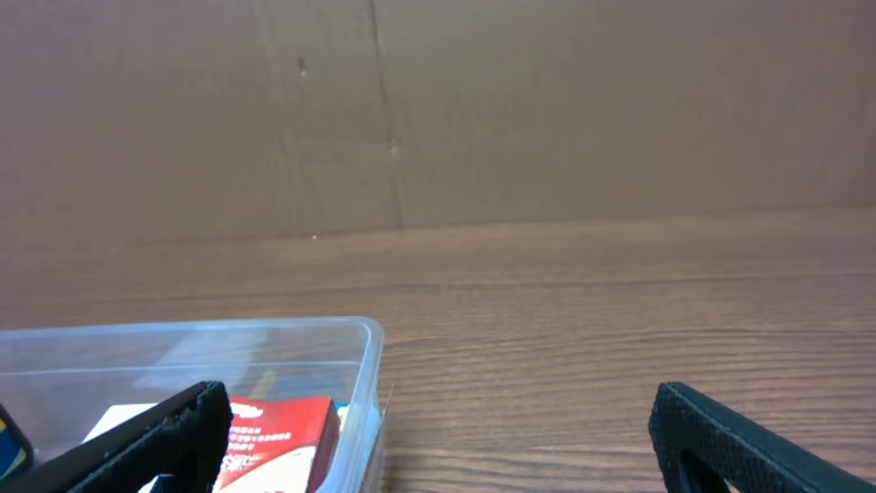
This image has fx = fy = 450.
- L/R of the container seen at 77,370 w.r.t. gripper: Left.
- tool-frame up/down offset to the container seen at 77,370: 137 mm down.
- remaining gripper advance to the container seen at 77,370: 170 mm.
